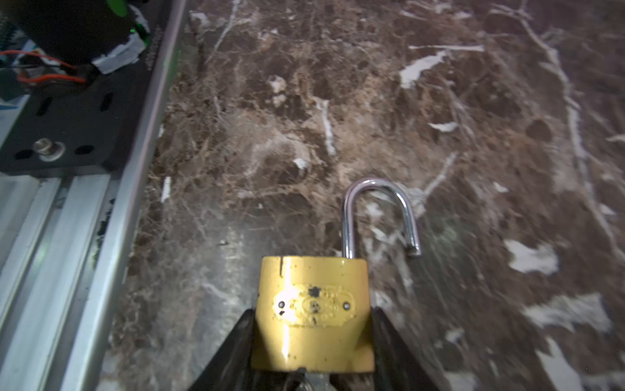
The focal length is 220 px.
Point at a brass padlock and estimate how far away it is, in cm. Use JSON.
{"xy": [313, 306], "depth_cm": 8.2}
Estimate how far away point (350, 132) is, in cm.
14.1
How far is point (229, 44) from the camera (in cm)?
17.7
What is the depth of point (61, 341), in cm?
10.0
